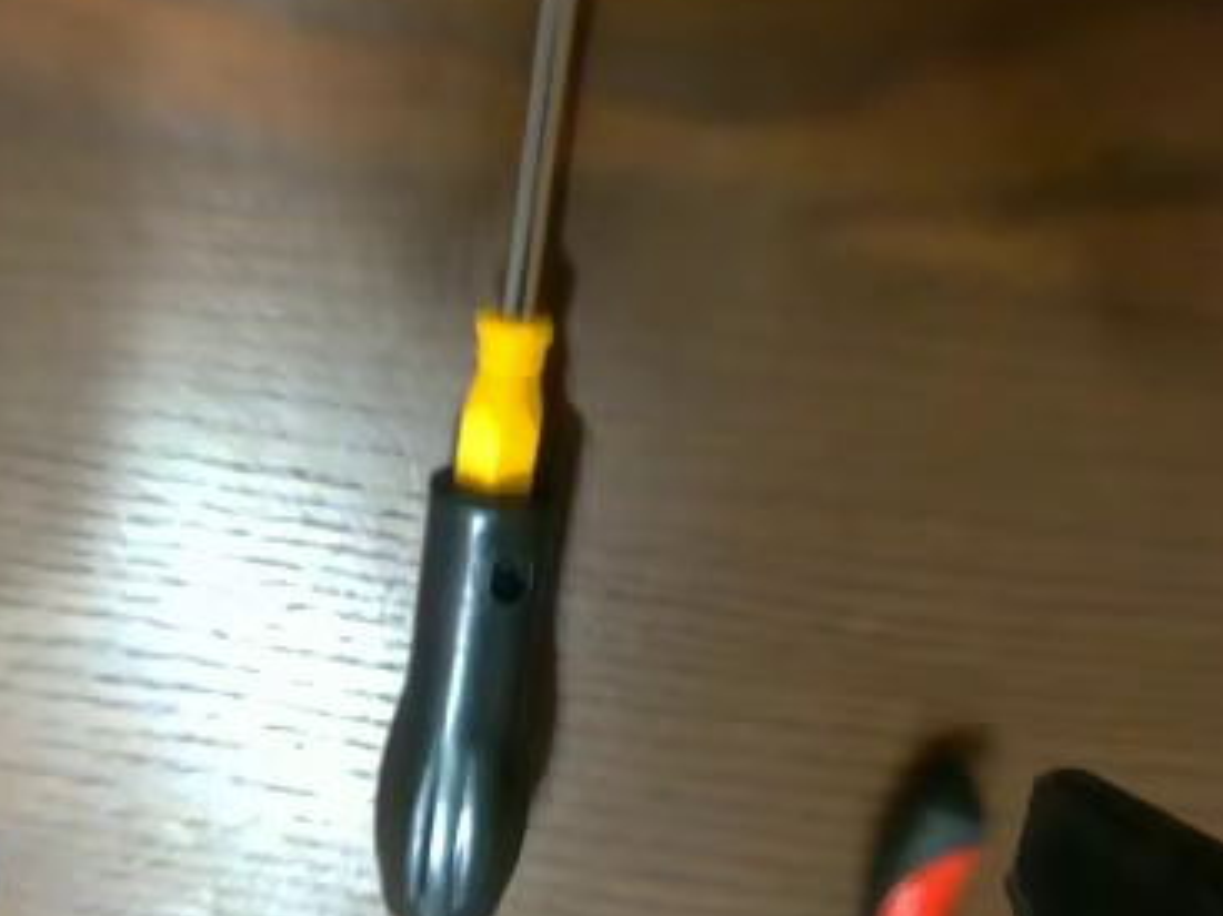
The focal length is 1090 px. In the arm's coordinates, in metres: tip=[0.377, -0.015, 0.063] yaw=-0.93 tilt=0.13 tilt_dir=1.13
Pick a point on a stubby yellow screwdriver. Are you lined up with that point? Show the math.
Stubby yellow screwdriver: at (451, 801)
Spot straight below the gripper: (518, 585)
Error right in the picture ≈ -0.009 m
Error up in the picture ≈ -0.034 m
Picture right, in the arm's axes = (cos(yaw), sin(yaw)) = (cos(-0.93), sin(-0.93)) = (0.598, -0.802)
Picture up, in the arm's axes = (-sin(yaw), cos(yaw)) = (0.802, 0.598)
Move = error right * picture right + error up * picture up = -0.009 * (0.598, -0.802) + (-0.034) * (0.802, 0.598) = (-0.033, -0.013) m
Goal = tip + move = (0.377, -0.015) + (-0.033, -0.013) = (0.344, -0.028) m
Distance to move = sqrt((-0.033)^2 + (-0.013)^2) = 0.035 m
Lined up (within 0.02 m)? 0.035 >= 0.02, so no
